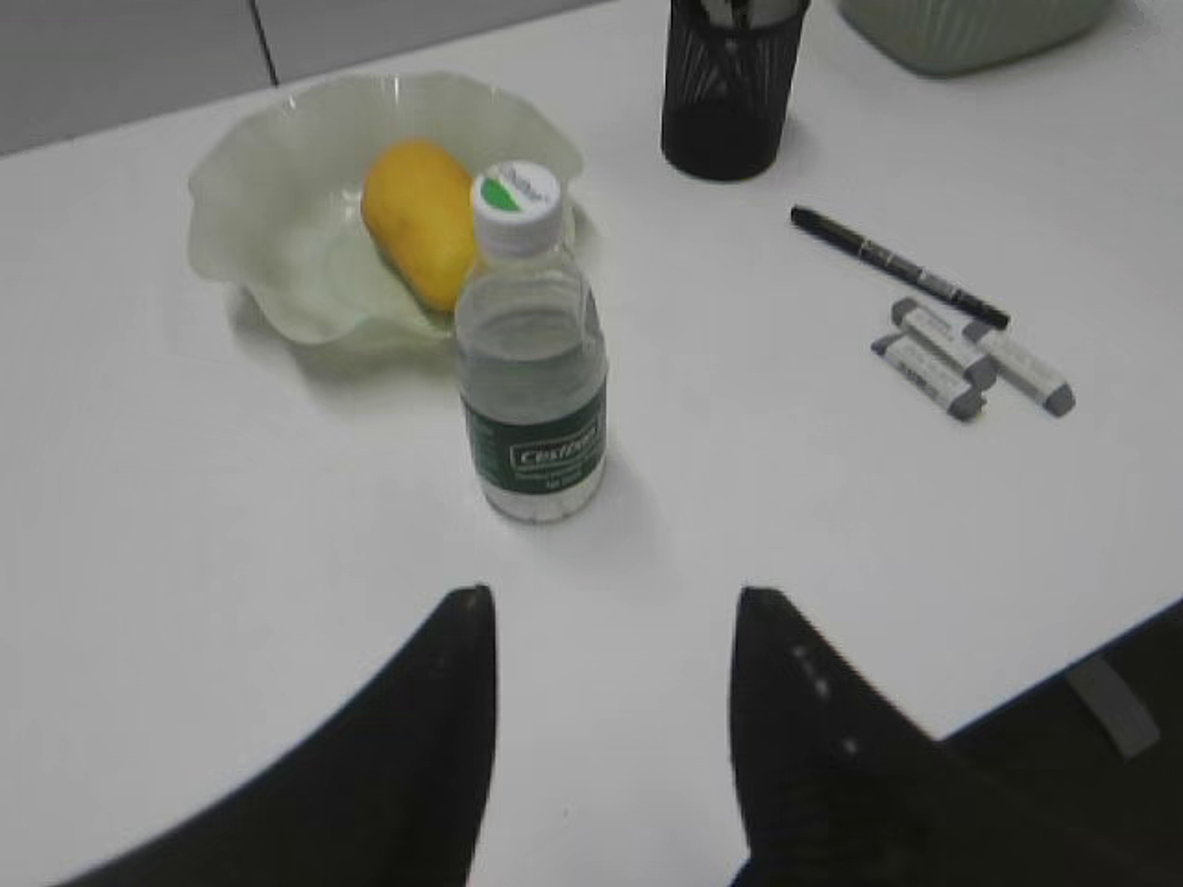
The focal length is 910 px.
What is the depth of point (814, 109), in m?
0.627
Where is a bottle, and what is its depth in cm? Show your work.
Pixel: (531, 359)
Edges: (458, 347), (601, 335)
Span in the image = √((601 - 458)² + (347 - 335)²) = 144 px
Physical span ≈ 5.6 cm
Depth = focal length · physical span / span in the image = 910 · 5.6 / 144 = 35.4 cm
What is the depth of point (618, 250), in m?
0.537
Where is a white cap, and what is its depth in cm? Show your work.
Pixel: (514, 193)
Edges: (516, 161), (516, 257)
Span in the image = 257 - 161 = 96 px
Physical span ≈ 3.4 cm
Depth = focal length · physical span / span in the image = 910 · 3.4 / 96 = 32.2 cm
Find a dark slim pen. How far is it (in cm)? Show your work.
Pixel: (816, 222)
Edges: (791, 210), (1005, 323)
Span in the image = √((1005 - 791)² + (323 - 210)²) = 242 px
Physical span ≈ 13.7 cm
Depth = focal length · physical span / span in the image = 910 · 13.7 / 242 = 51.5 cm
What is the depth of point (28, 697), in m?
0.368
